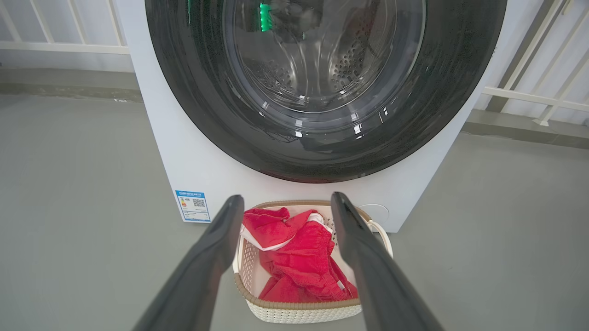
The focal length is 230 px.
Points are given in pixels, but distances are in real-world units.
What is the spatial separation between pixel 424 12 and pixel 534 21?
120.1 centimetres

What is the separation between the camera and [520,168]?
937 millimetres

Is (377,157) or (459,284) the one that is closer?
(377,157)

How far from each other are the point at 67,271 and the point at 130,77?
0.947m

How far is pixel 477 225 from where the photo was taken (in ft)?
2.152

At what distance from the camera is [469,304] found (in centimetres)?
47.4

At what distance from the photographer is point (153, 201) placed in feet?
2.057

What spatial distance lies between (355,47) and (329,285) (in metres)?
0.387

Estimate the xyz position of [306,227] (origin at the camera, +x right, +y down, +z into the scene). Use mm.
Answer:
(25, 139, 464)

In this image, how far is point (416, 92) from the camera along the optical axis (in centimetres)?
35.0

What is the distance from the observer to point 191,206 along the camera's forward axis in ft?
1.735

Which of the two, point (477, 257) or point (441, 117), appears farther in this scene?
point (477, 257)

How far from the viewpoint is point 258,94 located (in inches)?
15.18

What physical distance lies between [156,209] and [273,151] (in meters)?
0.424

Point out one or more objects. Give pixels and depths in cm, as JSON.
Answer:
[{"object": "drum", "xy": [322, 69], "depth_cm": 37.0}]

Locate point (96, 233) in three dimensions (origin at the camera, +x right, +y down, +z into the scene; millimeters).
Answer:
(-484, 177, 533)

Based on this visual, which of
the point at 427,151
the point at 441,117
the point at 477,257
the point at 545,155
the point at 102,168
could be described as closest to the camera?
the point at 441,117

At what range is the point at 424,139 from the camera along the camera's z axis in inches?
15.03
